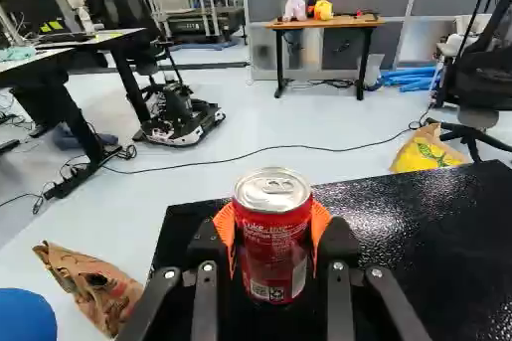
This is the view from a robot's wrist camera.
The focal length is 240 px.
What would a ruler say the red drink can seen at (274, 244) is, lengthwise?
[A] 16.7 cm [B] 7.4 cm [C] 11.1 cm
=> C
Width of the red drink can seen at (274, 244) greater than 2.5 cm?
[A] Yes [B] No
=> A
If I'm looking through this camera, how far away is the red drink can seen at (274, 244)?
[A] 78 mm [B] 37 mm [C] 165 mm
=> C
